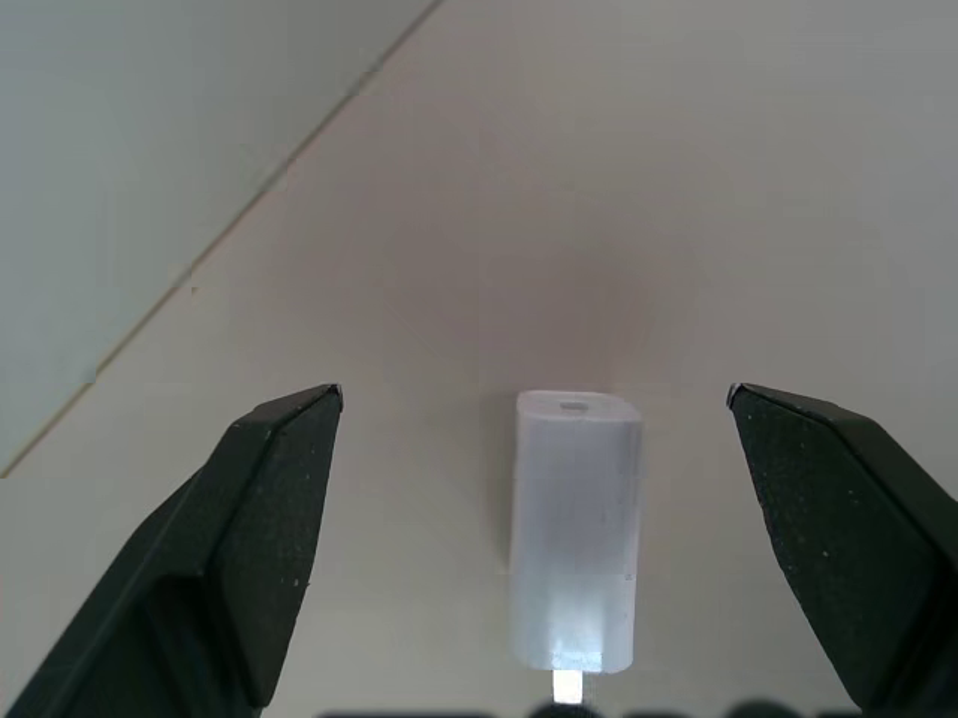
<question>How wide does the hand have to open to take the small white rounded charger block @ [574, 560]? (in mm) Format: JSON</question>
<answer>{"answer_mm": 24}</answer>
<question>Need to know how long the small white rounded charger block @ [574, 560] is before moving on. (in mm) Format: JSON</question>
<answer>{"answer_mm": 55}</answer>
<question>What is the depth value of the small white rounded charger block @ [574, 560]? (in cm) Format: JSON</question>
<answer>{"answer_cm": 11.1}</answer>
